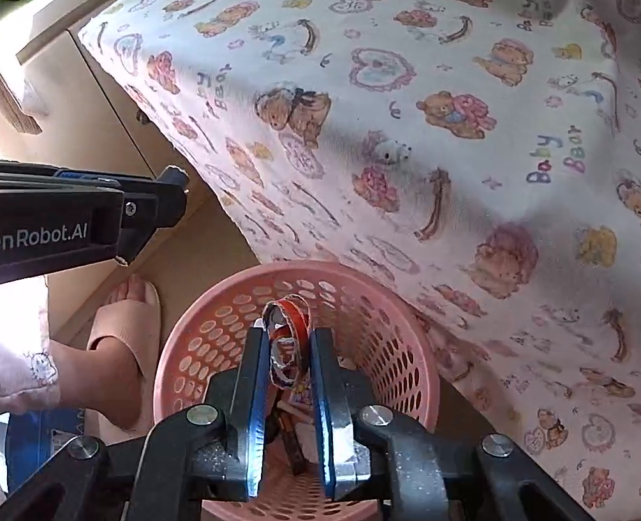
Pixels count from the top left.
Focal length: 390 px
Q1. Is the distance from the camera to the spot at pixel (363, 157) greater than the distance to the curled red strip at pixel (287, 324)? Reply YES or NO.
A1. YES.

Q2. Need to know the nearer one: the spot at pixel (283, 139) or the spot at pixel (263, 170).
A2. spot at pixel (283, 139)

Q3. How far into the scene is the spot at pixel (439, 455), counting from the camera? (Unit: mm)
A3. 72

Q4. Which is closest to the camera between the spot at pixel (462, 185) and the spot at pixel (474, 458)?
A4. spot at pixel (474, 458)

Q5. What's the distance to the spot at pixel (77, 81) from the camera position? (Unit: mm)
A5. 333

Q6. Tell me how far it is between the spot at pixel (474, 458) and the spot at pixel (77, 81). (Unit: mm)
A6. 459

